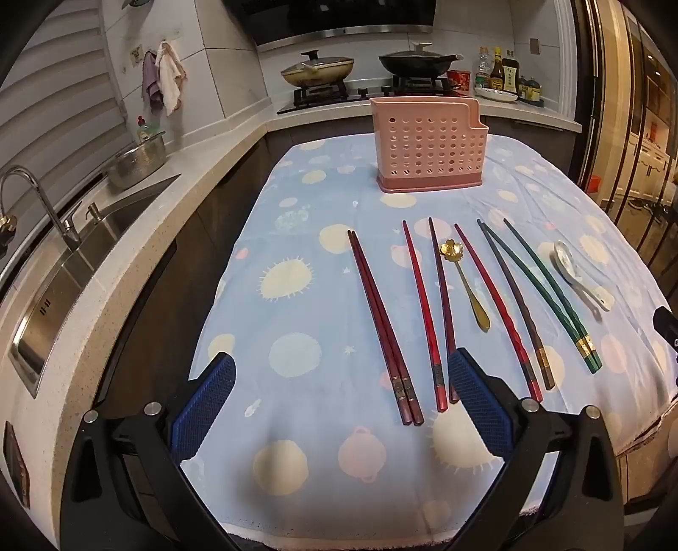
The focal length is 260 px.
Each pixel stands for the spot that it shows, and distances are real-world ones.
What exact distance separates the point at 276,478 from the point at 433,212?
1.176ft

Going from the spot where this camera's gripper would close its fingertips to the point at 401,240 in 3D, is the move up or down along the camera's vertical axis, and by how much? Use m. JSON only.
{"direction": "up", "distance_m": 0.078}

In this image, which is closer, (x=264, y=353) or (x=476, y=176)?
(x=264, y=353)

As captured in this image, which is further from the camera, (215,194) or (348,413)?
(215,194)

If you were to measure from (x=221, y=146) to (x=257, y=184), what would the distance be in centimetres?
17.3

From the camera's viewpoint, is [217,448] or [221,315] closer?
[217,448]

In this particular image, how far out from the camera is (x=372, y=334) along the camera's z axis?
230 mm

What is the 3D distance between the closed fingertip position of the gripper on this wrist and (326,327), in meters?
0.11

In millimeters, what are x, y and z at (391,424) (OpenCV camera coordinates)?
(39, 112, 171)

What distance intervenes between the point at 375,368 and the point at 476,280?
144mm

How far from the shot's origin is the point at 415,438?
0.16m

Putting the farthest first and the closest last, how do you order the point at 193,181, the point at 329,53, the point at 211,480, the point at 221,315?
the point at 329,53
the point at 193,181
the point at 221,315
the point at 211,480

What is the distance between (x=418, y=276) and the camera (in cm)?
26.7

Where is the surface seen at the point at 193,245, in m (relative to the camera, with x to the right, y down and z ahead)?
(-0.283, -0.058, 0.444)

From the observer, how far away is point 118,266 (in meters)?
0.28

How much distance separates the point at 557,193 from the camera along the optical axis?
35.6 cm

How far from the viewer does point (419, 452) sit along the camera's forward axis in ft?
0.50

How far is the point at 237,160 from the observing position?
0.60m

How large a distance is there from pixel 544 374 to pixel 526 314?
66mm

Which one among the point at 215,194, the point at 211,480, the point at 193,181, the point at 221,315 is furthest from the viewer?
the point at 215,194

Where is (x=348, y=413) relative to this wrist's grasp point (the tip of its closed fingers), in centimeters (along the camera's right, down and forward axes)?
(0.7, 7.2, 5.2)

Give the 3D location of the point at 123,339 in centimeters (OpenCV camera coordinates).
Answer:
(-28.6, 8.4, 24.8)

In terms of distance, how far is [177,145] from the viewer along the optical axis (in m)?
0.80

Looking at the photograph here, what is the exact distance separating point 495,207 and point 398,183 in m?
0.16

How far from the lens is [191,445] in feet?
0.20

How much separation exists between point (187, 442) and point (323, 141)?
2.196 ft

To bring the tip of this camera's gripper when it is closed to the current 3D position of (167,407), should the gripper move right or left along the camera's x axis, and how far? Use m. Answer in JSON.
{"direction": "left", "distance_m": 0.057}
